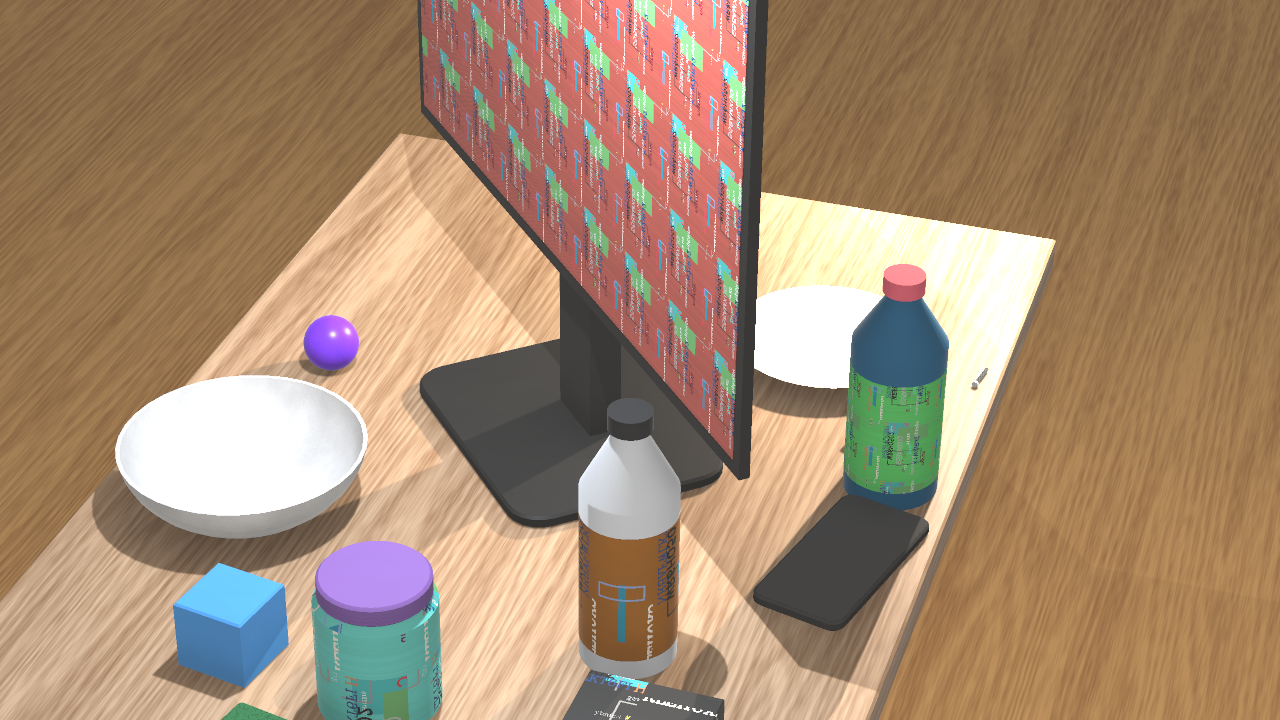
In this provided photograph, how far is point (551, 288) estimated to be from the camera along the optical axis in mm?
2251

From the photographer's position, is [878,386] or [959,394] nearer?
[878,386]

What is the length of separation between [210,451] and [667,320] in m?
0.40

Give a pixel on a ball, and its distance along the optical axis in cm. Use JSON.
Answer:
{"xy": [331, 342], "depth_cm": 211.5}

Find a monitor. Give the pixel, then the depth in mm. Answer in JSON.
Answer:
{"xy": [622, 224], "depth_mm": 1871}

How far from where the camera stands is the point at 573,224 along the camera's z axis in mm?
1957

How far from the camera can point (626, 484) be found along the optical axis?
175.3cm

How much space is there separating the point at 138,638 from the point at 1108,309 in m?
2.43

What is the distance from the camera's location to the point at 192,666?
1826 millimetres

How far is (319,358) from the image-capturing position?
2.12 meters

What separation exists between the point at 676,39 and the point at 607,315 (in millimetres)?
277

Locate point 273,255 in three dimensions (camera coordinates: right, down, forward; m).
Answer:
(-0.551, -0.157, 4.149)

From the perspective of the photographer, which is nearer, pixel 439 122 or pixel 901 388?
pixel 901 388

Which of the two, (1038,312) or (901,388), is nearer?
(901,388)

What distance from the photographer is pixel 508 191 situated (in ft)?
6.78

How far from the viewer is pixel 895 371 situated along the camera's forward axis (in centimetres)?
192.9

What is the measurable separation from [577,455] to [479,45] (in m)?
0.31

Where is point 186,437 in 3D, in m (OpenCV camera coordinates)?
(-0.333, 0.057, 2.025)

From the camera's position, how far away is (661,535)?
1.77m
